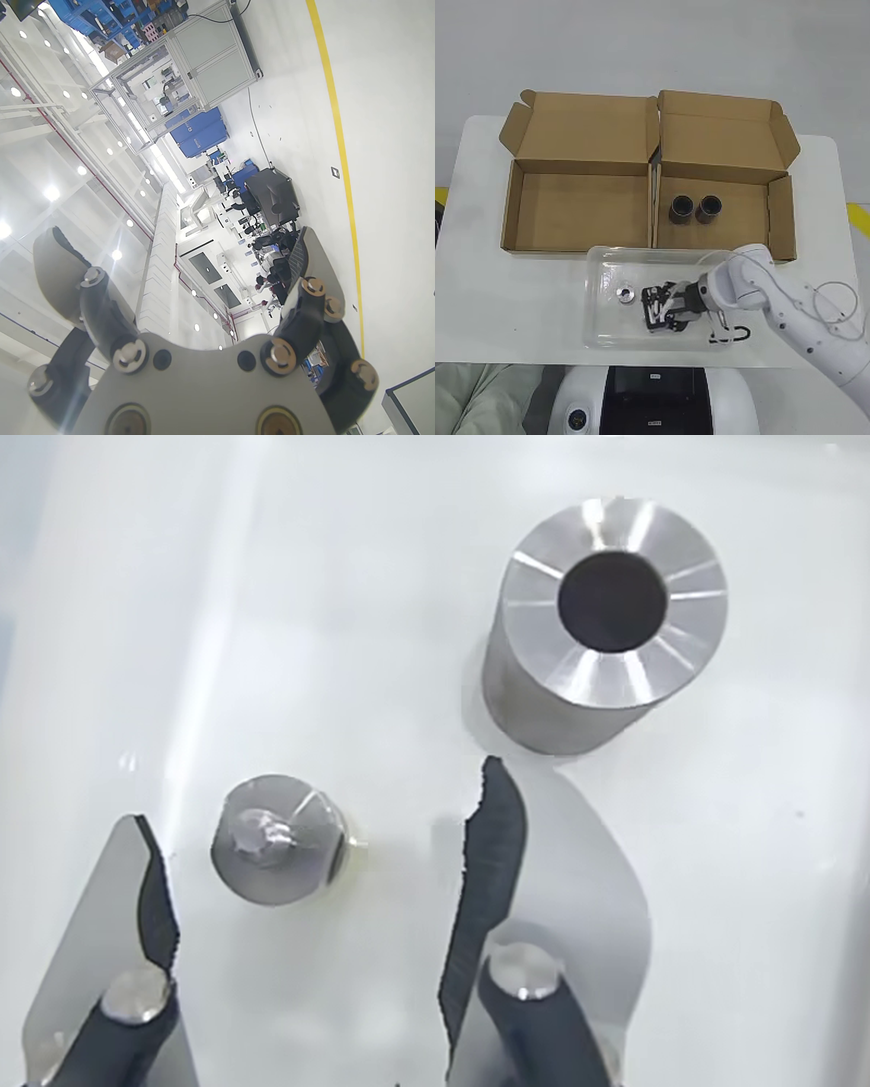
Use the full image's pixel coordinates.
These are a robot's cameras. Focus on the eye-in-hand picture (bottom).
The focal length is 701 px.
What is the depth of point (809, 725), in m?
0.16
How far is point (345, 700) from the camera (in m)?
0.18
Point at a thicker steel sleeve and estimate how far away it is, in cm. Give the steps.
Pixel: (608, 628)
Endpoints: (531, 531), (654, 706)
Size in the image = √((654 - 531)² + (706 - 531)²) = 214 px
True size ≈ 3.8 cm
Depth = focal length · true size / size in the image = 701 · 3.8 / 214 = 12.4 cm
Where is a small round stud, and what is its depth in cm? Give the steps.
Pixel: (277, 838)
Endpoints: (260, 905), (299, 781)
Size in the image = √((299 - 260)² + (905 - 781)²) = 130 px
True size ≈ 2.5 cm
Depth = focal length · true size / size in the image = 701 · 2.5 / 130 = 13.5 cm
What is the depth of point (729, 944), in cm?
15.9
